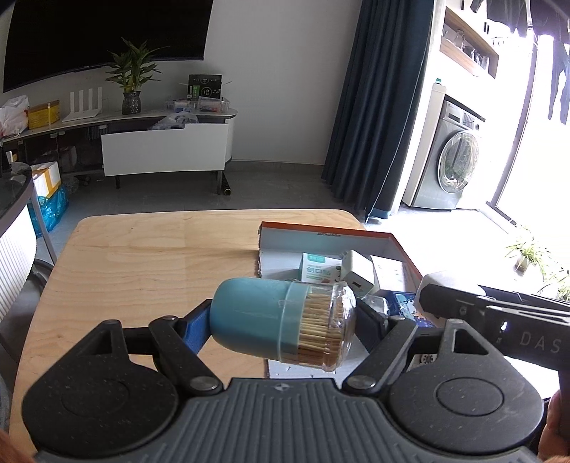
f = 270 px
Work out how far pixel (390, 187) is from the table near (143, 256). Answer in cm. 123.2
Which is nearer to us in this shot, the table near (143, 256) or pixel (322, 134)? table near (143, 256)
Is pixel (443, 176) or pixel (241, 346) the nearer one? pixel (241, 346)
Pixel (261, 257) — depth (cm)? 38.2
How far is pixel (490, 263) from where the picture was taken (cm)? 126.3
